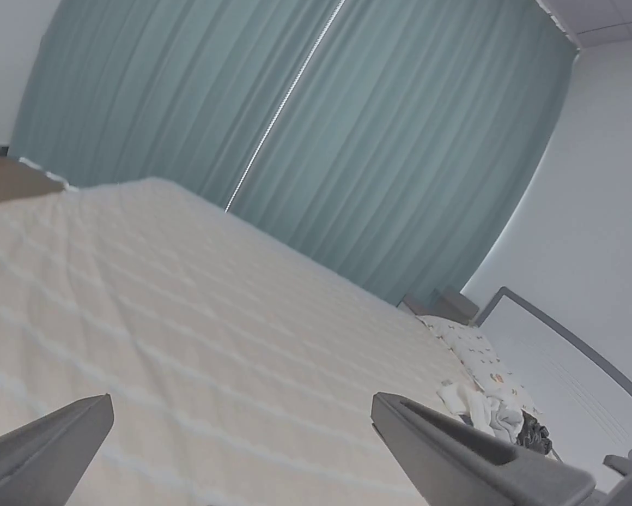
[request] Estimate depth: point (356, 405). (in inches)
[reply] ~20.0in
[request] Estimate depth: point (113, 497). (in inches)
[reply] ~5.7in
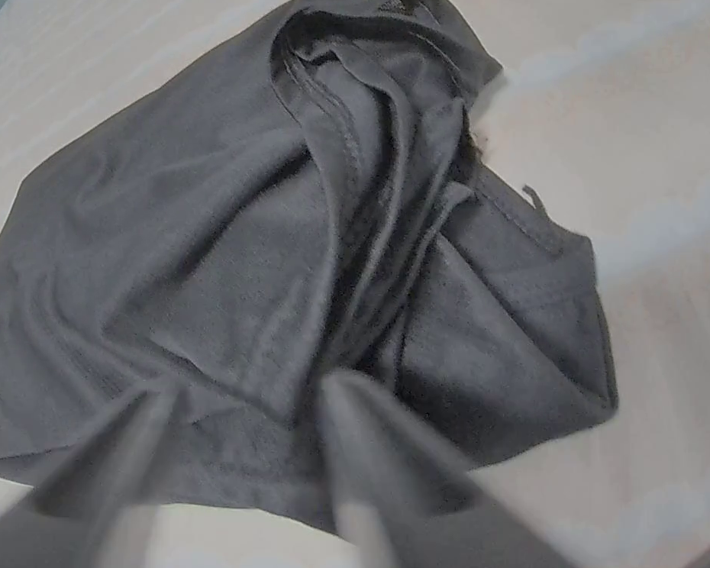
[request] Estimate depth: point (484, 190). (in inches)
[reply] ~5.2in
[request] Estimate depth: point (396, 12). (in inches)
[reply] ~5.2in
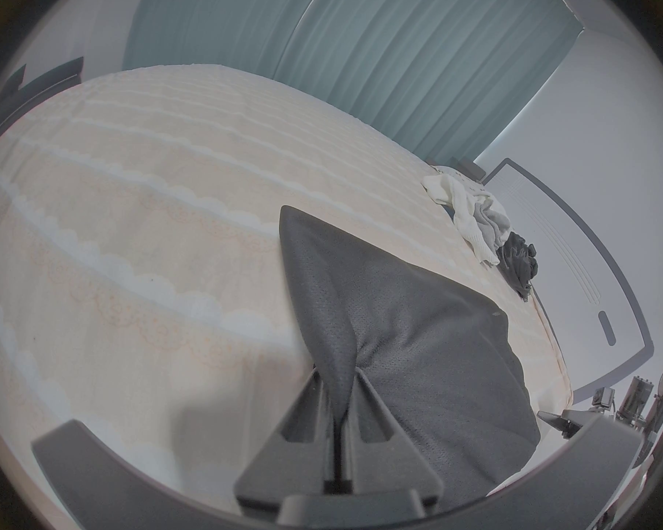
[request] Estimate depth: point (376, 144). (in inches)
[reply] ~23.5in
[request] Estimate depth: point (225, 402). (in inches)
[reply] ~2.6in
